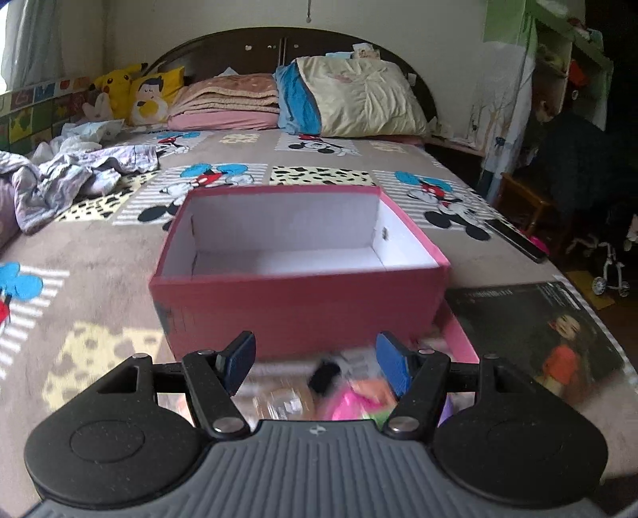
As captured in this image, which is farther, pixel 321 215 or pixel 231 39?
pixel 231 39

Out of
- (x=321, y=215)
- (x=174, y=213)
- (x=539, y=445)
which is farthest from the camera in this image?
(x=174, y=213)

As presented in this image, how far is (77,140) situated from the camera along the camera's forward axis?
822 millimetres

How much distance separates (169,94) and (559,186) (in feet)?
7.180

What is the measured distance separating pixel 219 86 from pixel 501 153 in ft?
5.308

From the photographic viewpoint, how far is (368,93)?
116.3 centimetres

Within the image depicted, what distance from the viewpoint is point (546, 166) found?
129.7 centimetres

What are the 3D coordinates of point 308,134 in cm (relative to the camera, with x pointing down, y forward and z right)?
(-52.9, 112.1, -3.4)

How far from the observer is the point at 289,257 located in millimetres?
438

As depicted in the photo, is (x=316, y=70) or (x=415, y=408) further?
(x=316, y=70)

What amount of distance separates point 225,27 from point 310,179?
146.0 centimetres

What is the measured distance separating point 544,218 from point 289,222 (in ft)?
4.916

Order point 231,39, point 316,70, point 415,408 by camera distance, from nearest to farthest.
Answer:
1. point 415,408
2. point 316,70
3. point 231,39

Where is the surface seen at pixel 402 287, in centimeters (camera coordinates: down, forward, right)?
(2.0, 26.3, 7.7)

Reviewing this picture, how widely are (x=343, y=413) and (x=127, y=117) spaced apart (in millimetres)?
1827

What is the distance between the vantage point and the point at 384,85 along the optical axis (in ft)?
3.974

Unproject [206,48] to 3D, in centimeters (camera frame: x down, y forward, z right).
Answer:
(-127.8, 132.3, -64.8)

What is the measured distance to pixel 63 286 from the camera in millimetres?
336

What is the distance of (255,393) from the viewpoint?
0.841 feet

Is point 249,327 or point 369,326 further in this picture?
point 369,326

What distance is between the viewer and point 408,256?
14.13 inches

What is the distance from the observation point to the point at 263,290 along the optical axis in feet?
0.770

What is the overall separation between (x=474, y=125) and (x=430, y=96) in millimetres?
350
